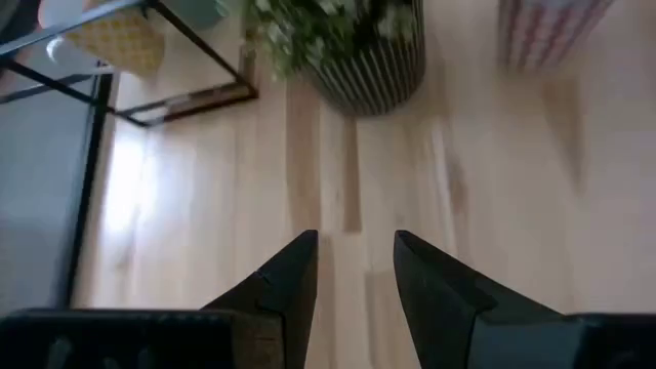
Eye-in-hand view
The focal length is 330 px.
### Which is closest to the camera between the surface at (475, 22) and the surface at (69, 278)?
The surface at (475, 22).

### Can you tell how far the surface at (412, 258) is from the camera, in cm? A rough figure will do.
9 centimeters.

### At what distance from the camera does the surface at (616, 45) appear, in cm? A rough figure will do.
30 centimeters.

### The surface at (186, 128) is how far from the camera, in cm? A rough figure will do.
46 centimeters.

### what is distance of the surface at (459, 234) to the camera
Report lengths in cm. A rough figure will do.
31 centimeters.

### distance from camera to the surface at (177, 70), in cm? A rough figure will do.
43 centimeters.

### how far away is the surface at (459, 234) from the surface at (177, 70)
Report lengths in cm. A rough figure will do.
39 centimeters.

